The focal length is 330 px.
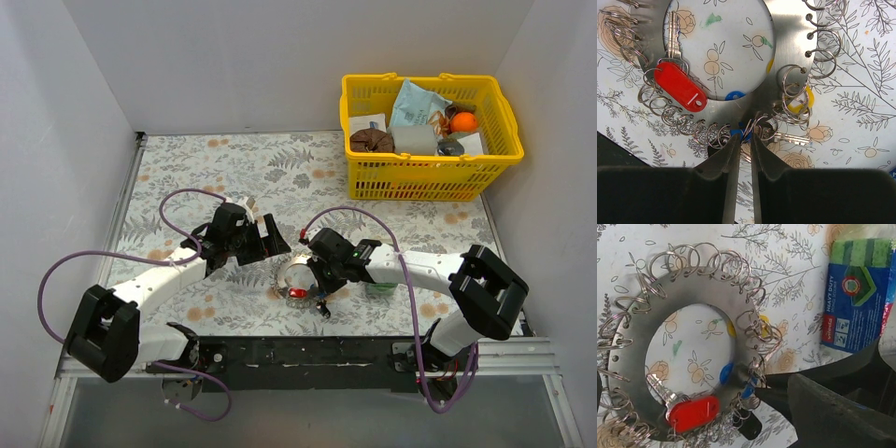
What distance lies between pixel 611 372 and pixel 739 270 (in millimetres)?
128

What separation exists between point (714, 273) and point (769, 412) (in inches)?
6.72

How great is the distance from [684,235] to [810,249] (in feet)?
0.486

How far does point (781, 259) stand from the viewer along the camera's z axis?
0.301 m

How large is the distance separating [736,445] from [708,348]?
117mm

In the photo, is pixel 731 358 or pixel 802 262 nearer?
pixel 731 358

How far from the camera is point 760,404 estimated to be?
33.5 cm

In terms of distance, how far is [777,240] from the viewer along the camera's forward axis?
29.0cm

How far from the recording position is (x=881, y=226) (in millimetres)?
321

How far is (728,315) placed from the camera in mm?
266

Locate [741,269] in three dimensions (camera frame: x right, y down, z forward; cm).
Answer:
(-0.4, -5.4, 26.7)

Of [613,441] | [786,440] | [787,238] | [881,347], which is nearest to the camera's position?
[881,347]

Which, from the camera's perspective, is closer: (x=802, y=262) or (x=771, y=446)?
(x=802, y=262)

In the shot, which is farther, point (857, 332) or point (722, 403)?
point (857, 332)

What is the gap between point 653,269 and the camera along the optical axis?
20.9 centimetres

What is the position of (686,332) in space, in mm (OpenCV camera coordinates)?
(-45, -3, 242)

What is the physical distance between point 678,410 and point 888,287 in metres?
0.220

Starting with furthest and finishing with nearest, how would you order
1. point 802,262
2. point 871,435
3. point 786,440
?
point 786,440 → point 802,262 → point 871,435

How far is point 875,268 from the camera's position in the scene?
0.323 m

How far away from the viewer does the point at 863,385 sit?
221 mm

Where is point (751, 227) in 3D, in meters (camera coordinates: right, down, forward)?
(0.003, -0.087, 0.264)

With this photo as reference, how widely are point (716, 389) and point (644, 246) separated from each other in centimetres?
13.6

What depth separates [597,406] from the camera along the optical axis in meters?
0.138
